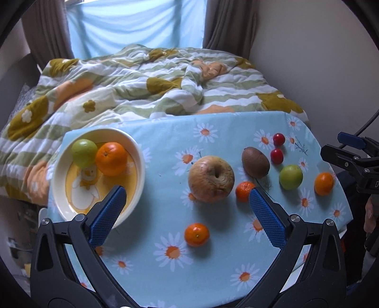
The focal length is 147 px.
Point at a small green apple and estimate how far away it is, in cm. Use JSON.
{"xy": [291, 177], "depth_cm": 22.3}
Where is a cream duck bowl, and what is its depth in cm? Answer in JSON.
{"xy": [140, 166], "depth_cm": 22.8}
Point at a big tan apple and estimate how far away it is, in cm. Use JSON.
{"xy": [210, 179], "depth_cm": 19.2}
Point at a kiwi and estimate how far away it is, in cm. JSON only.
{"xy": [255, 162], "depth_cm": 24.4}
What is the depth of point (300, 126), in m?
0.350
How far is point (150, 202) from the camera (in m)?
0.223
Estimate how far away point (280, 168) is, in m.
0.276
